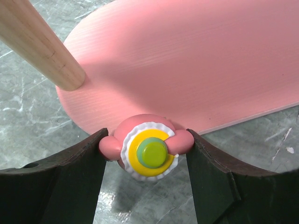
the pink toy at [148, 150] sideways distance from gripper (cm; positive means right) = 0.3
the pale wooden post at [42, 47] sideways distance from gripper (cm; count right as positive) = -6.7
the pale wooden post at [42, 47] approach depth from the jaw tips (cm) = 2.5
